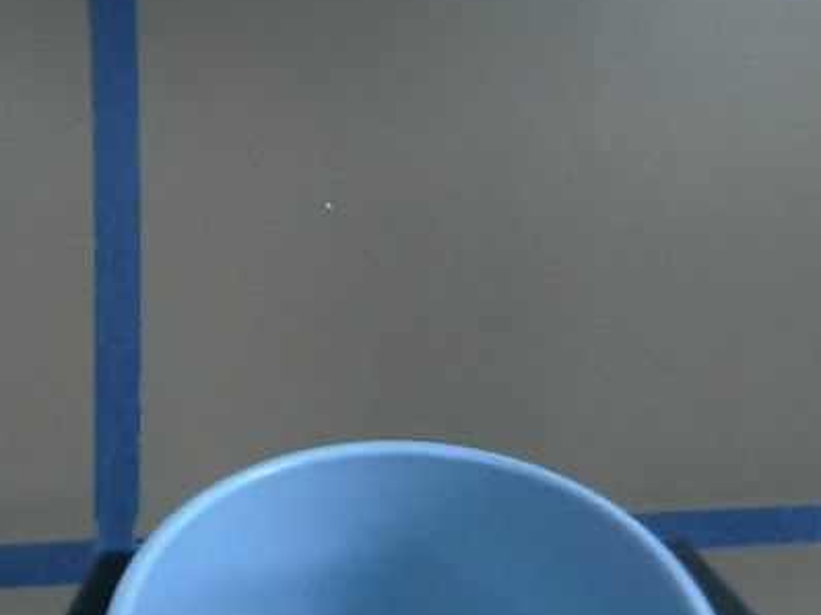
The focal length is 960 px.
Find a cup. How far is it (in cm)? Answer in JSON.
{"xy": [388, 583], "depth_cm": 14.9}
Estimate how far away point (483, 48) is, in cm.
22.4
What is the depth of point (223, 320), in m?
0.217
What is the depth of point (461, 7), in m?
0.222
